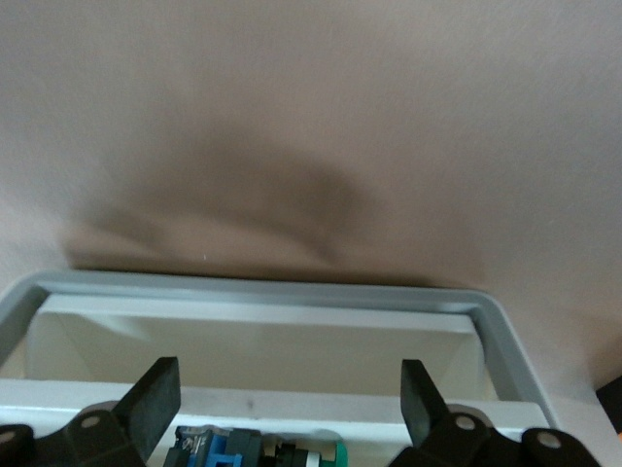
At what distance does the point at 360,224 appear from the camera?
20.2 cm

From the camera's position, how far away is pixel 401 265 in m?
0.218

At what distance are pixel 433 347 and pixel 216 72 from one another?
18.7 cm

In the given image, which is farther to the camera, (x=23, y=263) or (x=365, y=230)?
(x=23, y=263)

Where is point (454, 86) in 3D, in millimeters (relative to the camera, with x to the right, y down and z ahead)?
(58, -63, 155)

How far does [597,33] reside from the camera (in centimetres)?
14.1

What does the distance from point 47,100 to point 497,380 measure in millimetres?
261

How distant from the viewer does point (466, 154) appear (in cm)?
17.3

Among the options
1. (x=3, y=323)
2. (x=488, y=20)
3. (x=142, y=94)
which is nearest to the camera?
(x=488, y=20)

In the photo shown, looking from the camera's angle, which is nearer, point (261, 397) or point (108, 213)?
point (261, 397)

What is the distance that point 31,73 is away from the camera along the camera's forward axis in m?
0.160

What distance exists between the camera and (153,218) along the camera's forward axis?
0.675ft

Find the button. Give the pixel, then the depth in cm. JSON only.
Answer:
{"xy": [262, 452], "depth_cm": 16.5}

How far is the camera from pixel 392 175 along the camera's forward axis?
0.183 metres

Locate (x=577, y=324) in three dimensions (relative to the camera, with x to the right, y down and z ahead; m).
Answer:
(0.171, 0.056, 0.243)

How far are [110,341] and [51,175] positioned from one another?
0.100 m

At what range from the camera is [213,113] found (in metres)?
0.167

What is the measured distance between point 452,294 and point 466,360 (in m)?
0.039
